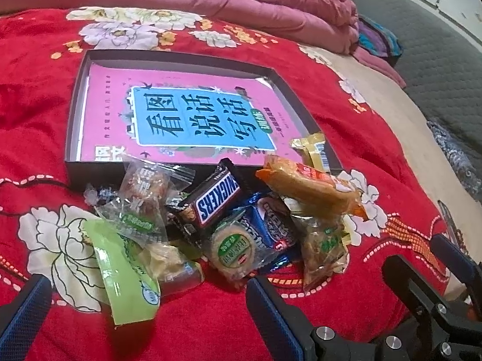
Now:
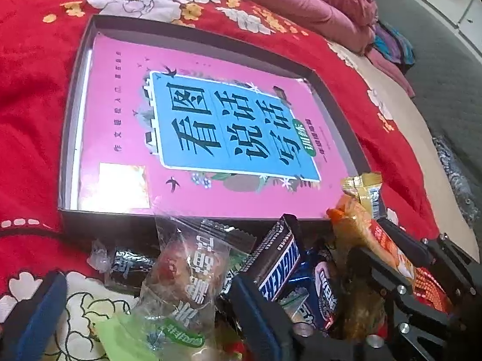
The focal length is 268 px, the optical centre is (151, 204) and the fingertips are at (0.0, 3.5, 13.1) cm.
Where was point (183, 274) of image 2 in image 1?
[135, 182]
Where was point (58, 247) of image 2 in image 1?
[64, 191]
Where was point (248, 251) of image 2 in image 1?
[190, 180]
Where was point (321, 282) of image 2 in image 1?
[266, 211]
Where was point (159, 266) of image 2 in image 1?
[123, 182]
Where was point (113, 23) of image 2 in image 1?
[104, 55]
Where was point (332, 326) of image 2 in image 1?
[288, 248]
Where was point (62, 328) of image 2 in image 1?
[63, 235]
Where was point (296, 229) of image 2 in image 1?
[233, 169]
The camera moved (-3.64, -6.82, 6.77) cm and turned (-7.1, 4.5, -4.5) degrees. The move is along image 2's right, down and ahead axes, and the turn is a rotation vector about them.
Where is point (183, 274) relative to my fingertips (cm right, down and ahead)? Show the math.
Match in image 1: (135, 182)
Lens distortion: small
Without the rotation = (135, 182) rotated by (7.1, -4.5, 4.5) degrees = (116, 146)
Disparity in y = 146 − 274 = -128 px
Pixels from centre = 146 − 204 = -58 px
Depth = (focal length × move down − pixels from centre × move ahead) / disparity = (268 × (-6.82) − (-58) × 6.77) / (-128) = (-1827.76 − (-392.66)) / (-128) = -1435.1 / (-128) = 11.2 cm
Right of the camera = (x − centre x) × depth / focal length = (183 − 151) × 11.2 / 268 = 1.3 cm
Down from the camera = (y − centre y) × depth / focal length = (274 − 204) × 11.2 / 268 = 2.9 cm
From the fingertips = (right, down, depth) − fingertips = (1.3, 2.9, 11.2) − (0.0, 3.5, 13.1) = (1.3, -0.6, -1.9) cm
Between the fingers? yes
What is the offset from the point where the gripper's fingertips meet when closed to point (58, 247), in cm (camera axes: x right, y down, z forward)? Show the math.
Match in image 1: (64, 191)
Lens distortion: small
Without the rotation = (64, 191) rotated by (7.1, -4.5, 4.5) degrees = (41, 148)
Disparity in y = 148 − 247 = -99 px
Pixels from centre = 148 − 204 = -56 px
Depth = (focal length × move down − pixels from centre × move ahead) / disparity = (268 × (-6.82) − (-56) × 6.77) / (-99) = (-1827.76 − (-379.12)) / (-99) = -1448.64 / (-99) = 14.6 cm
Right of the camera ≈ -5.3 cm
Down from the camera ≈ 2.5 cm
From the fingertips = (right, down, depth) − fingertips = (-5.3, 2.5, 14.6) − (0.0, 3.5, 13.1) = (-5.3, -1.0, 1.5) cm
Between the fingers? no
